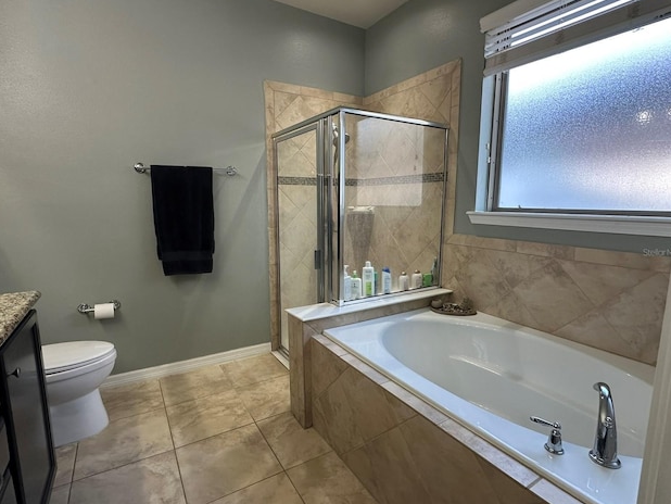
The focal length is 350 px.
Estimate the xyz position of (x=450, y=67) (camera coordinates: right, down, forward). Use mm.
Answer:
(724, -1161, 2199)

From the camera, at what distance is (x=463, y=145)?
218 centimetres

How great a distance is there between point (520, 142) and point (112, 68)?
2.43m

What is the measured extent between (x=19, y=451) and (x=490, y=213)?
2.24 meters

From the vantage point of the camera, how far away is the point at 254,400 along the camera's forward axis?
2.17 metres

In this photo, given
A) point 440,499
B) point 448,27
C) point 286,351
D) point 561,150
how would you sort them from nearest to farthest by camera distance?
point 440,499, point 561,150, point 448,27, point 286,351

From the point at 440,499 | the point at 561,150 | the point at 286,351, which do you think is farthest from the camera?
the point at 286,351

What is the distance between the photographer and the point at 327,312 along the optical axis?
1.94 m

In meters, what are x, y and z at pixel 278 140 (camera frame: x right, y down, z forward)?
(-0.42, -0.82, 2.58)

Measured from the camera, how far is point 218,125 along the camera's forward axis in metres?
2.42

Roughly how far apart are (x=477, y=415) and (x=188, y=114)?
7.70ft

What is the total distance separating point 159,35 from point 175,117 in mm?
490

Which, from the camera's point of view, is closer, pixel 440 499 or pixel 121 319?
pixel 440 499

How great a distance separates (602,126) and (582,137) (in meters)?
0.09

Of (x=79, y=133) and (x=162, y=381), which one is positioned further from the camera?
(x=162, y=381)

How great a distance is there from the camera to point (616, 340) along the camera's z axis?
1599 millimetres

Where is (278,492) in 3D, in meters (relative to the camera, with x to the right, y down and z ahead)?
(-0.24, 1.03, 1.49)

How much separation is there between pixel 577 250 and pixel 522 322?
1.65ft

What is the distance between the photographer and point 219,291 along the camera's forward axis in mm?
2563

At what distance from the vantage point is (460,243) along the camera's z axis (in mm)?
2257

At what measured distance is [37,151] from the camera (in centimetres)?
194

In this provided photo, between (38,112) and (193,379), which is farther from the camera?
(193,379)

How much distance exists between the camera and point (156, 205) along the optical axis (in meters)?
2.22
